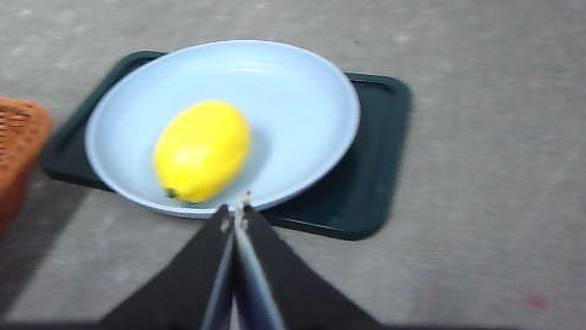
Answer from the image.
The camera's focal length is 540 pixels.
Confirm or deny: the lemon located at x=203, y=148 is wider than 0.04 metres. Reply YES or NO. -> YES
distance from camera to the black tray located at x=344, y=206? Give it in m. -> 0.355
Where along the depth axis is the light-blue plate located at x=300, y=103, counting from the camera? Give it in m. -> 0.428
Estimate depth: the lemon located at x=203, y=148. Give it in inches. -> 13.5
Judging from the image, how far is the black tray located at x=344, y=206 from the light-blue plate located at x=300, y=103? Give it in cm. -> 10.2
